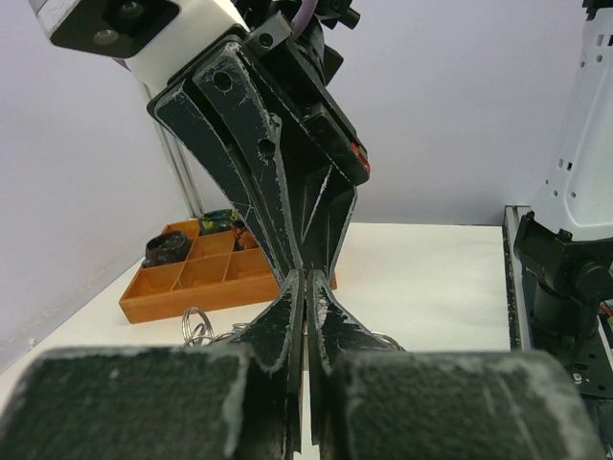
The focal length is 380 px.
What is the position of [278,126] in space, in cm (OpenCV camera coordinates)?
(-1.6, -4.7, 17.0)

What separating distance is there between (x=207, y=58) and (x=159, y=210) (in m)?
0.79

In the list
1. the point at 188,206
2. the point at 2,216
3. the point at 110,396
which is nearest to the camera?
the point at 110,396

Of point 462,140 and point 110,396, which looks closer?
point 110,396

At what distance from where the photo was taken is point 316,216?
0.19m

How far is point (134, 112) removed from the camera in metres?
0.81

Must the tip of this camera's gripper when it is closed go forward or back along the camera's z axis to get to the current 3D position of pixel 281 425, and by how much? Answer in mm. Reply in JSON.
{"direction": "back", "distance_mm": 93}

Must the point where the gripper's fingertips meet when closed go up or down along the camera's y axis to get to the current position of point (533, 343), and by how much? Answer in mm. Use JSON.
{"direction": "down", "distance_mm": 114}

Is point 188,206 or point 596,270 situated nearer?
point 596,270

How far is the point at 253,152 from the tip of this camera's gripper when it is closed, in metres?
0.06

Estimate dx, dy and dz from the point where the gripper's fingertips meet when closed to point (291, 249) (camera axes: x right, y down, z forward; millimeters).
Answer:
(-7, -10, 18)

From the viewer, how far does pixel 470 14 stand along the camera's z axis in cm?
58.0

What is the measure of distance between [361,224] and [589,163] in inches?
18.24

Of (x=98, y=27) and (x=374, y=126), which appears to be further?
(x=374, y=126)

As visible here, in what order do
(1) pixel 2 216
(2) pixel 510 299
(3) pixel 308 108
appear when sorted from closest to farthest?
(3) pixel 308 108 → (2) pixel 510 299 → (1) pixel 2 216

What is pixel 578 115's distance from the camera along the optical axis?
32.6 cm

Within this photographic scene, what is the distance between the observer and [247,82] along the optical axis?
0.15 meters

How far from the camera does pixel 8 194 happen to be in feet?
1.93

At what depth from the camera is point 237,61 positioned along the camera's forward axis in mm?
152

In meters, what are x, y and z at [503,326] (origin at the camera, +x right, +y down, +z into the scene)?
(0.243, 0.124, 0.473)

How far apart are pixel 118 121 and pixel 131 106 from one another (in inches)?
2.05

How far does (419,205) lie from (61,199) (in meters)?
0.68

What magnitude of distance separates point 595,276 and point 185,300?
534 mm

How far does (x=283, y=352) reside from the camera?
0.07 m

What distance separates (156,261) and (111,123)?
0.32 meters

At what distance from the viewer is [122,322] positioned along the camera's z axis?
2.038 ft

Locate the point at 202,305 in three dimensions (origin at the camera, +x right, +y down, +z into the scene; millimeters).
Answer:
(-176, 122, 599)
